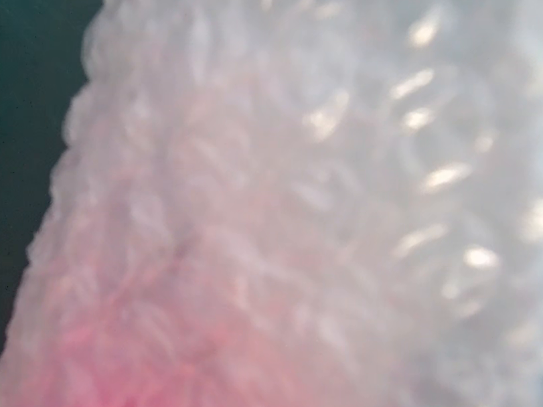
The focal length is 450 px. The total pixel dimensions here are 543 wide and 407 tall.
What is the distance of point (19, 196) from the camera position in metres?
0.101

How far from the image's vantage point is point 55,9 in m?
0.096

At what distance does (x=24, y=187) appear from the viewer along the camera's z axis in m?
0.101

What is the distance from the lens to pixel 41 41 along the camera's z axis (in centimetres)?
9.6
